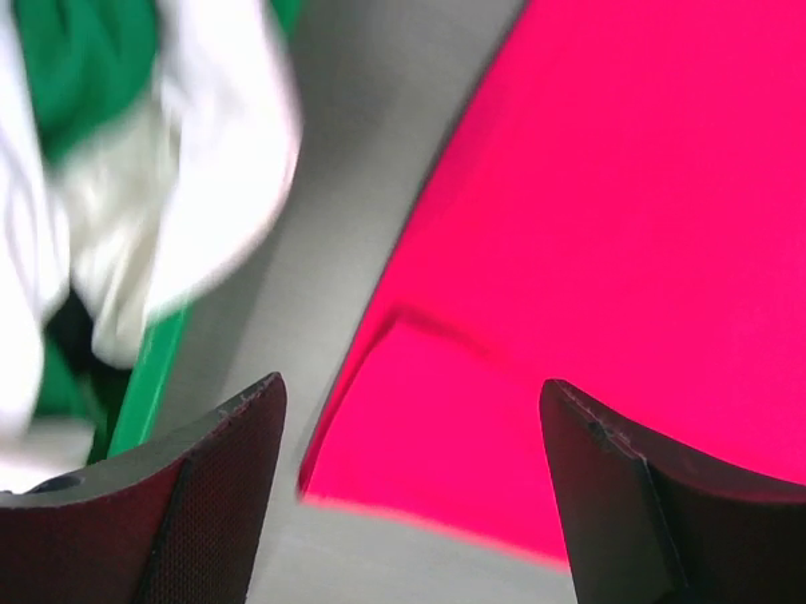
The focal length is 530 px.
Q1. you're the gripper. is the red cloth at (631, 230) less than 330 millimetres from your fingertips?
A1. yes

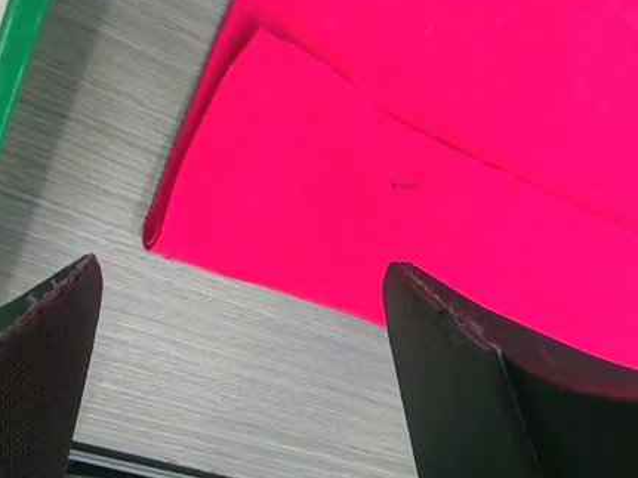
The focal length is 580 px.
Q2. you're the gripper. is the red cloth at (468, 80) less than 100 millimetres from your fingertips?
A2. no

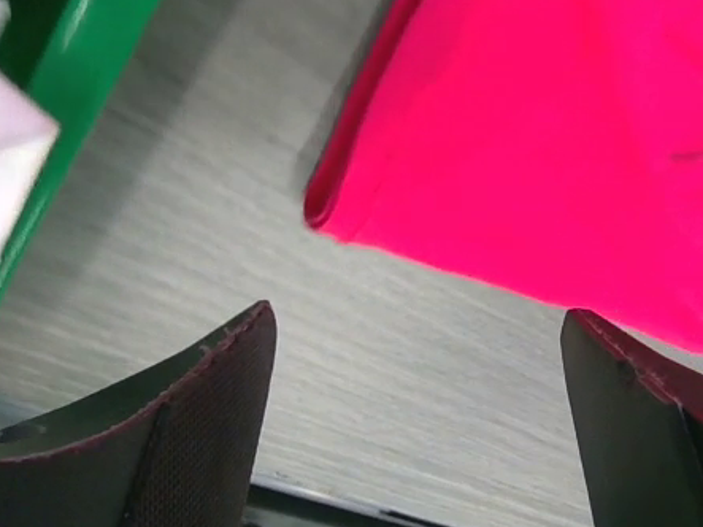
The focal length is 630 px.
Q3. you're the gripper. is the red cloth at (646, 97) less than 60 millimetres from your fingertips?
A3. no

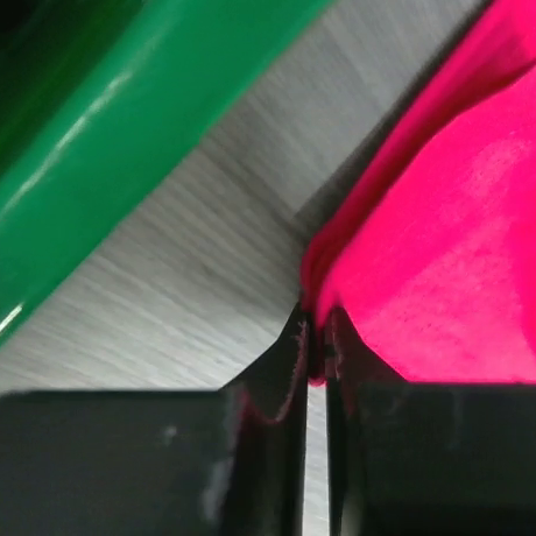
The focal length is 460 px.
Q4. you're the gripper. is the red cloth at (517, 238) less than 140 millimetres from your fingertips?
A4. yes

